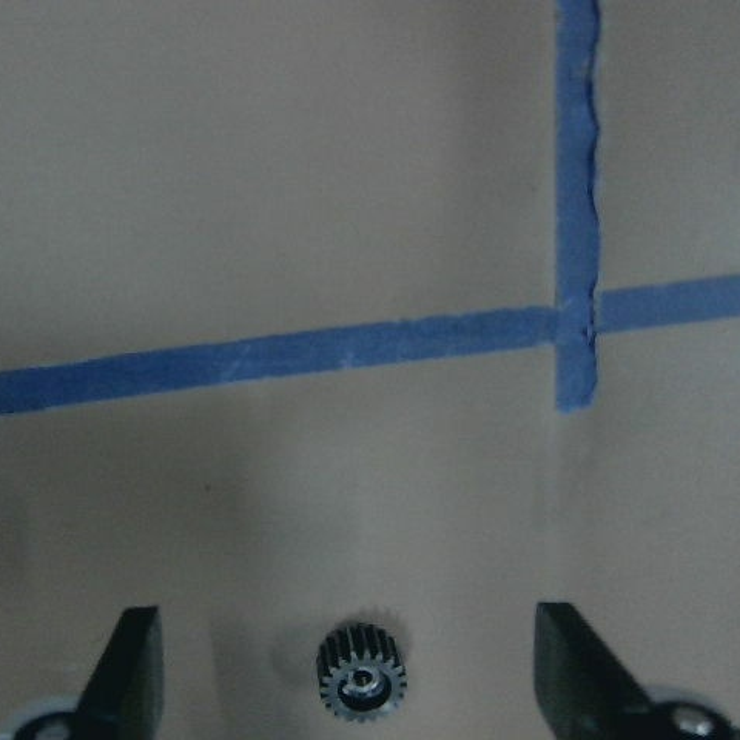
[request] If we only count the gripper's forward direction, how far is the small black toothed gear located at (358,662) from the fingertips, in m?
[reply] 0.012
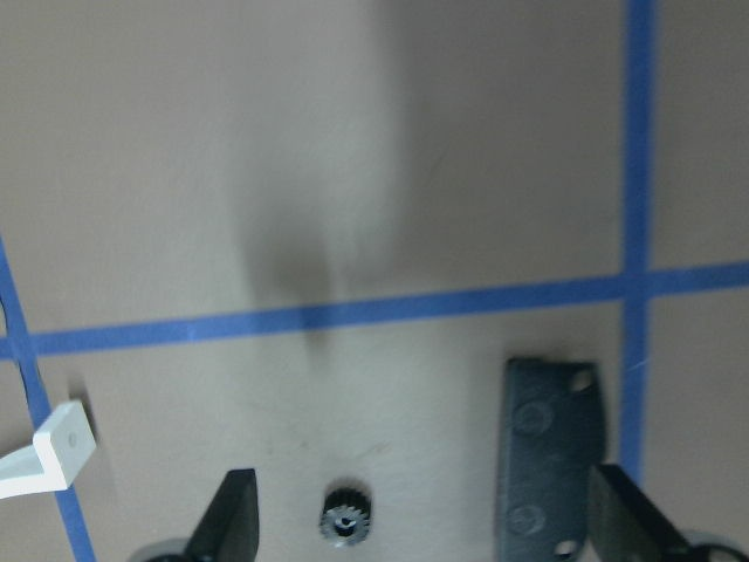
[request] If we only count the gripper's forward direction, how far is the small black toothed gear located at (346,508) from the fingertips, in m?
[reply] 0.057
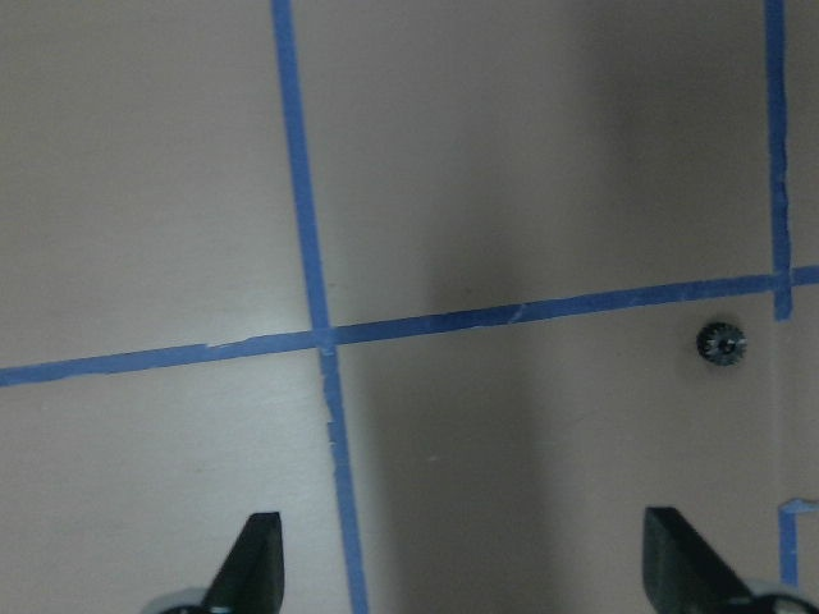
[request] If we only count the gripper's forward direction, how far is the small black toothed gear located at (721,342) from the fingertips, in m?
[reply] 0.158
